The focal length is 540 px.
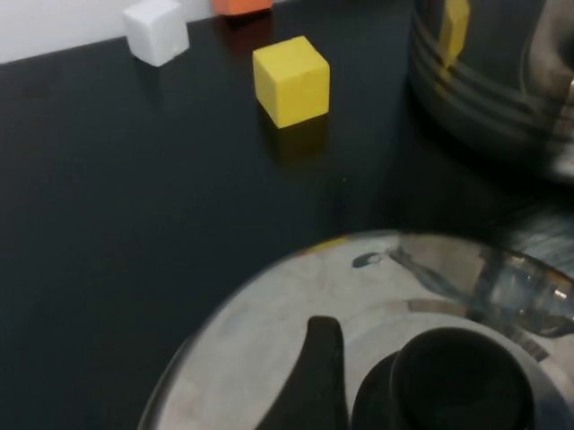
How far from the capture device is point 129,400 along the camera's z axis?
23.0 cm

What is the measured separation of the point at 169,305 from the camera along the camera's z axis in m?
0.263

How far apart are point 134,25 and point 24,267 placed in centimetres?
20.1

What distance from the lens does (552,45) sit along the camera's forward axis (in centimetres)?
24.7

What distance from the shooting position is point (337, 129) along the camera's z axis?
353 mm

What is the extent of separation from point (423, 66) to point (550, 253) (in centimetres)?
13.0

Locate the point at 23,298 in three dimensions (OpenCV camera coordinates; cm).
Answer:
(-12.8, 3.8, 27.0)

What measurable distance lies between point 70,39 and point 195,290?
0.912 ft

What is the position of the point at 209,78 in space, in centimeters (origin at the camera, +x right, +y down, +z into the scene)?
(-5.5, -10.7, 40.2)

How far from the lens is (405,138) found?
0.343 meters

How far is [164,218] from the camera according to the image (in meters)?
0.304

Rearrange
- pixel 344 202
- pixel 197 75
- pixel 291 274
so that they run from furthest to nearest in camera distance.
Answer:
1. pixel 197 75
2. pixel 344 202
3. pixel 291 274

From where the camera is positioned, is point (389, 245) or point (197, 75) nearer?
point (389, 245)

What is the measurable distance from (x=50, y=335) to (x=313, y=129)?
0.198m

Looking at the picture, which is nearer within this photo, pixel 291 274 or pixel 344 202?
pixel 291 274

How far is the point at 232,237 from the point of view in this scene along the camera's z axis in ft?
0.956

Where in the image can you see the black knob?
[462,381]

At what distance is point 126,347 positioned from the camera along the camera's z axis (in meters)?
0.248
